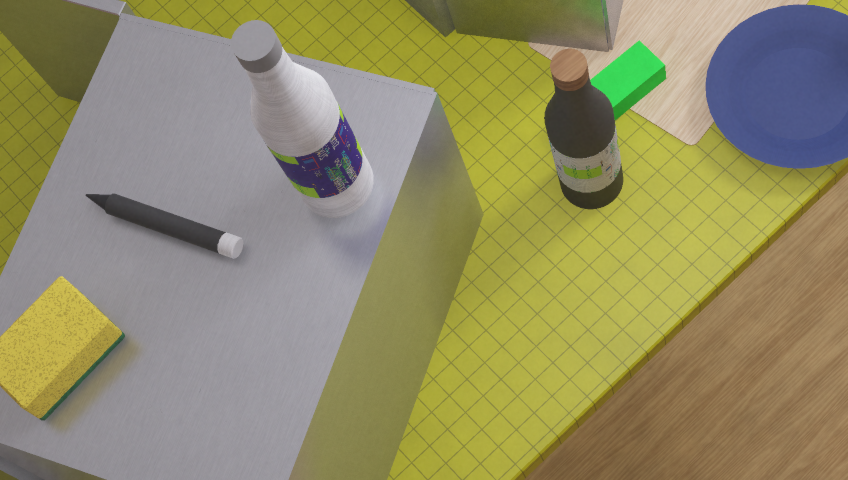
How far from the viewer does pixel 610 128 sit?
1295 mm

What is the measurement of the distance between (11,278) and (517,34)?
0.56 meters

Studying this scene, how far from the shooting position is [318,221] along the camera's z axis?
118.1 centimetres

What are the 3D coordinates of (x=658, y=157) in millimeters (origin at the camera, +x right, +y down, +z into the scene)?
(222, -78, 1425)

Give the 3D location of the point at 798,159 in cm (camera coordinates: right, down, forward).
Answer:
(34.2, -7.4, 137.8)

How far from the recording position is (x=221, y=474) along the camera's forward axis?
3.671ft

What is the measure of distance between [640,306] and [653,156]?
0.15 meters

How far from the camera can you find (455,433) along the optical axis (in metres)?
1.36

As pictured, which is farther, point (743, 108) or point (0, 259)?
point (0, 259)

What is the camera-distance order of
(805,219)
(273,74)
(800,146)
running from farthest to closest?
(805,219) > (800,146) > (273,74)

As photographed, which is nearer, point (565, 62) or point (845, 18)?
point (565, 62)

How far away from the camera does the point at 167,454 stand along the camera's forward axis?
1.13 metres

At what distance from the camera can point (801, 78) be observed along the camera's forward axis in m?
1.42

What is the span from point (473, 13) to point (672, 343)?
891 mm

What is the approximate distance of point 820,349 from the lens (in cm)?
216.7

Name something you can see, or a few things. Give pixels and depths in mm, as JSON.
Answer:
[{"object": "sponge", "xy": [54, 348], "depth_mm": 1140}]

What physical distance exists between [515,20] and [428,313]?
1.023ft

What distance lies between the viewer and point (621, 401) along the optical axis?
219.2cm
